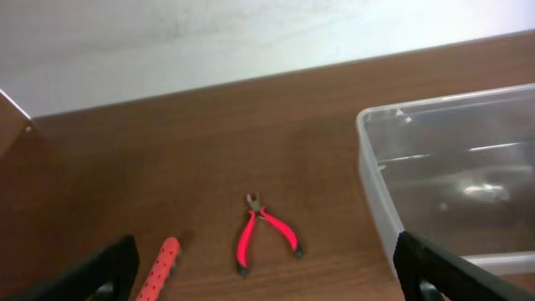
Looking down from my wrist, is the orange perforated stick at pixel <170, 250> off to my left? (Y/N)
Y.
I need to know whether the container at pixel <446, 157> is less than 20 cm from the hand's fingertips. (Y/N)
N.
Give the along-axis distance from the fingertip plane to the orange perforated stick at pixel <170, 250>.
177 mm.
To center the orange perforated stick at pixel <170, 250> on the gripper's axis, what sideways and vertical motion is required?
Left by 122 mm, down by 187 mm.
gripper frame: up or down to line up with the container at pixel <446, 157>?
Down.
